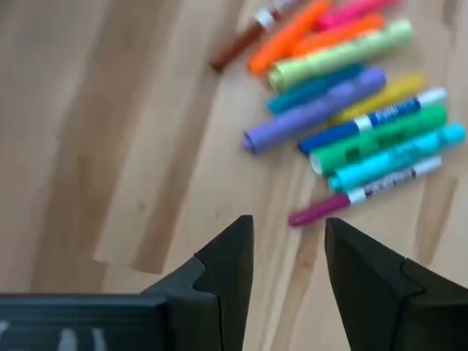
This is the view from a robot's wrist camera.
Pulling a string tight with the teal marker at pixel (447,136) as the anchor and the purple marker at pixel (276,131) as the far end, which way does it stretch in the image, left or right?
left
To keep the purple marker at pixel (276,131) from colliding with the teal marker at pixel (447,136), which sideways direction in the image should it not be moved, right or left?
right
